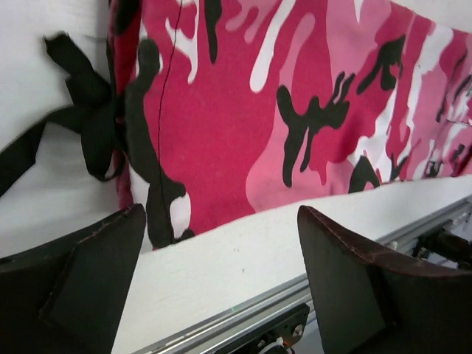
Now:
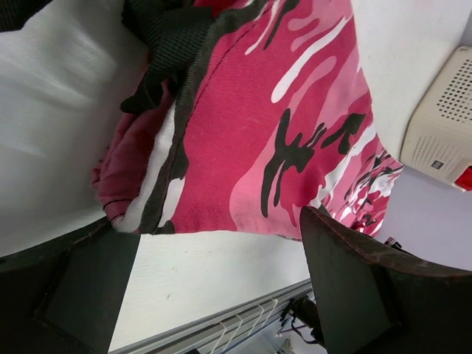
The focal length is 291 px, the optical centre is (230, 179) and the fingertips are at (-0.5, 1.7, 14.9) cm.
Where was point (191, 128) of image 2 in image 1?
[167, 161]
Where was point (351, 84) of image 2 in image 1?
[353, 22]
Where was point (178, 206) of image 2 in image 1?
[192, 214]
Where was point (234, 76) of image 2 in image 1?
[193, 100]
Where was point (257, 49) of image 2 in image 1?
[201, 69]
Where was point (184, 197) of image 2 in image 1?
[195, 205]
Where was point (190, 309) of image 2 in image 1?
[274, 274]
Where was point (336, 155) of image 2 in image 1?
[381, 94]
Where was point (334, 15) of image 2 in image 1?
out of view
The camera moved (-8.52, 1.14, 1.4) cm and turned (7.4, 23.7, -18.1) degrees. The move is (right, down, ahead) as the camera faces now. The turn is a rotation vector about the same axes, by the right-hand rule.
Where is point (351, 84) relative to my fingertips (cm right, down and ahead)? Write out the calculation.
Same point in image 1: (353, 22)
Lens distortion: small
Without the rotation = (353, 22) rotated by (-7.4, -23.7, 18.1) degrees = (255, 101)
Disparity in x = 255 − 351 = -96 px
Pixels from centre = 255 − 230 = 25 px
Depth = (focal length × move right − pixels from centre × move ahead) / disparity = (291 × (-8.52) − 25 × 1.4) / (-96) = (-2479.32 − 35) / (-96) = -2514.32 / (-96) = 26.2 cm
Right of the camera ≈ 11.0 cm
Down from the camera ≈ -8.7 cm
From the fingertips = (right, down, depth) − fingertips = (11.0, -8.7, 26.2) − (-0.5, 1.7, 14.9) = (11.5, -10.4, 11.3) cm
Between the fingers? no
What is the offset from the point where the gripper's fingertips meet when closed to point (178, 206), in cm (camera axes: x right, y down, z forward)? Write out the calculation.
Same point in image 1: (192, 214)
Lens distortion: small
Without the rotation = (192, 214) rotated by (-7.4, -23.7, 18.1) degrees = (35, 224)
Disparity in x = 35 − 178 = -143 px
Pixels from centre = 35 − 230 = -195 px
Depth = (focal length × move right − pixels from centre × move ahead) / disparity = (291 × (-8.52) − (-195) × 1.4) / (-143) = (-2479.32 − (-273)) / (-143) = -2206.32 / (-143) = 15.4 cm
Right of the camera = (x − centre x) × depth / focal length = (178 − 230) × 15.4 / 291 = -2.8 cm
Down from the camera = (y − centre y) × depth / focal length = (206 − 179) × 15.4 / 291 = 1.4 cm
From the fingertips = (right, down, depth) − fingertips = (-2.8, 1.4, 15.4) − (-0.5, 1.7, 14.9) = (-2.3, -0.3, 0.5) cm
Between the fingers? maybe
